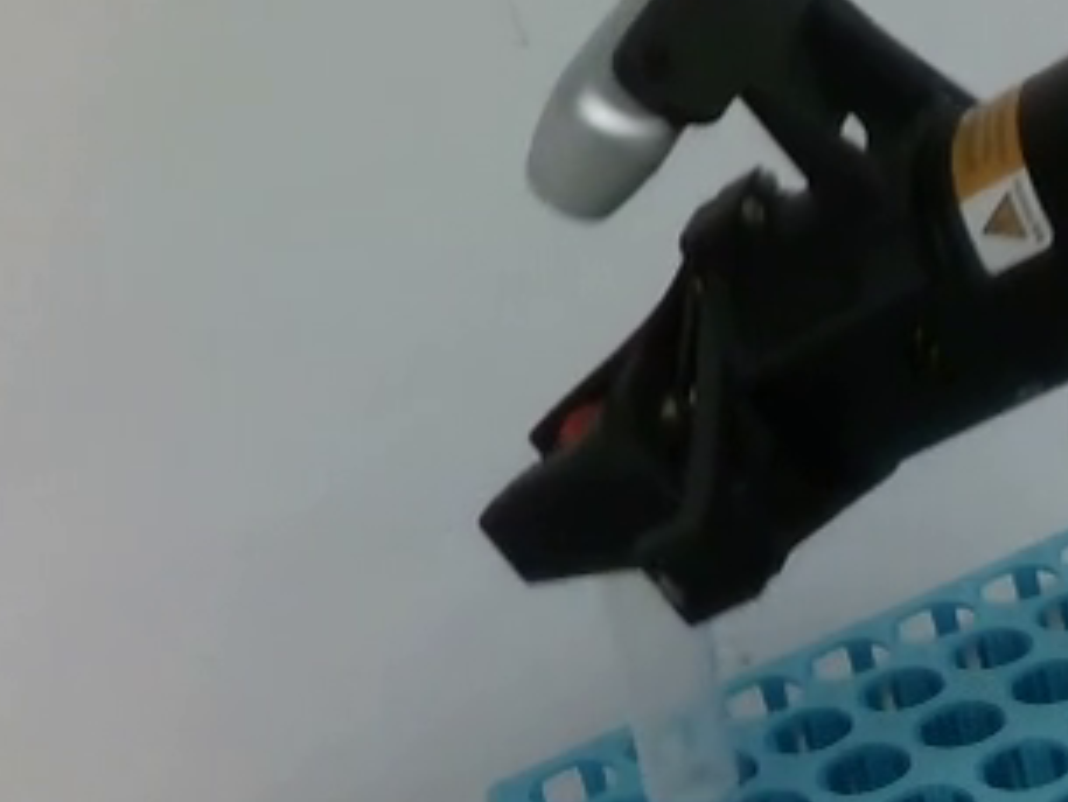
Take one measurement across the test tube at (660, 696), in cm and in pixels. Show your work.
Real size ≈ 2.6 cm
Endpoints: (629, 703), (718, 684)
Apparent size = √((718 − 629)² + (703 − 684)²) = 91 px
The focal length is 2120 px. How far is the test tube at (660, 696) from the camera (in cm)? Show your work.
Distance = focal length × real size / apparent size = 2120 × 2.6 / 91 = 60.6 cm
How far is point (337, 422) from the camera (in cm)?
65.9
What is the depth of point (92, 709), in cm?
64.4
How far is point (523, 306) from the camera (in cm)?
67.8
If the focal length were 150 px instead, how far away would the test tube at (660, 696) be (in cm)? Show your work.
Distance = focal length × real size / apparent size = 150 × 2.6 / 91 = 4.3 cm
